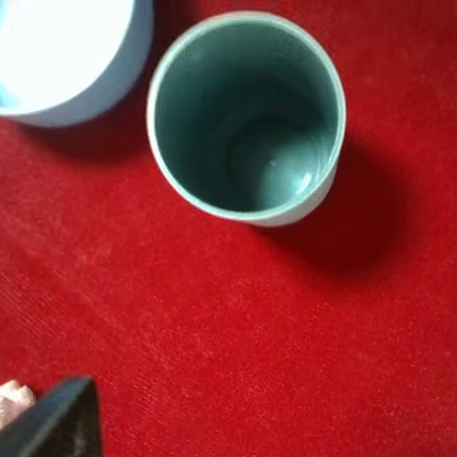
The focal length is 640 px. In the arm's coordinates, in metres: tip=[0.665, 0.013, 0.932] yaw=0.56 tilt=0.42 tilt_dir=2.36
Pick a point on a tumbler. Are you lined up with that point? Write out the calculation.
Tumbler: at (245, 139)
Where the gripper would land: (317, 325)
Error right in the image ≈ -0.035 m
Error up in the image ≈ 0.095 m
Image right, in the arm's axes = (cos(yaw), sin(yaw)) = (cos(0.56), sin(0.56)) = (0.847, 0.531)
Image up, in the arm's axes = (-sin(yaw), cos(yaw)) = (-0.531, 0.847)
Move = error right × image right + error up × image up = -0.035 × (0.847, 0.531) + 0.095 × (-0.531, 0.847) = (-0.080, 0.062) m
New position = tip + move = (0.665, 0.013) + (-0.080, 0.062) = (0.585, 0.075) m
Distance to move = √((-0.080)² + 0.062²) = 0.101 m
Lined up (within 0.02 m)? 0.101 ≥ 0.02, so no
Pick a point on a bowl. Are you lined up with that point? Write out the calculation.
Bowl: at (38, 54)
Where the gripper would land: (317, 325)
Error right in the image ≈ -0.142 m
Error up in the image ≈ 0.140 m
Image right, in the arm's axes = (cos(yaw), sin(yaw)) = (cos(0.56), sin(0.56)) = (0.847, 0.531)
Image up, in the arm's axes = (-sin(yaw), cos(yaw)) = (-0.531, 0.847)
Move = error right × image right + error up × image up = -0.142 × (0.847, 0.531) + 0.140 × (-0.531, 0.847) = (-0.195, 0.043) m
New position = tip + move = (0.665, 0.013) + (-0.195, 0.043) = (0.470, 0.056) m
Distance to move = √((-0.195)² + 0.043²) = 0.200 m
Lined up (within 0.02 m)? 0.200 ≥ 0.02, so no
